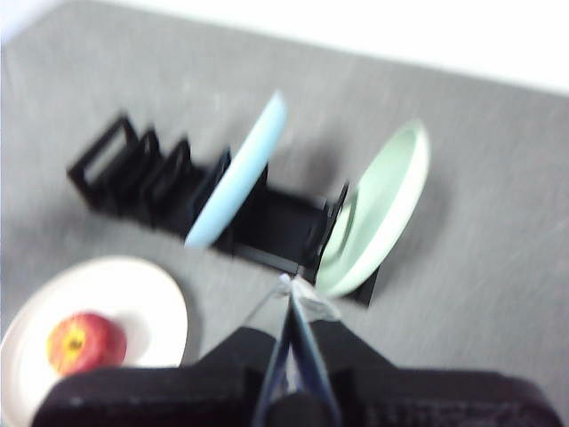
Question: please estimate depth for the surface at (177, 317)
Use millimeters. No need to be exact. Answer in JSON.
Answer: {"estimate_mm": 450}

Question: Does the camera see the surface at (366, 261) from a shorter distance than the surface at (538, 390)? Answer in JSON.
Answer: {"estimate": false}

Question: distance between the surface at (177, 317) and the surface at (484, 100) (millimeters)? No need to be exact. Answer in JSON.
Answer: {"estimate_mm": 576}

Question: how far away is the surface at (198, 129) from the camera in this shot
Use millimeters. No need to be exact. Answer in JSON.
Answer: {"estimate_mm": 646}

Question: Is the surface at (484, 100) more remote from the camera than the surface at (520, 321)? Answer in JSON.
Answer: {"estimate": true}

Question: Next, the distance between the surface at (538, 390) and the surface at (366, 261). Use millimeters. No need to be exact. Answer in JSON.
Answer: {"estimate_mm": 293}

Question: How far into the scene is the surface at (440, 68), counting from the camera (millimeters)? No need to be exact. Answer in JSON.
Answer: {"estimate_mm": 710}

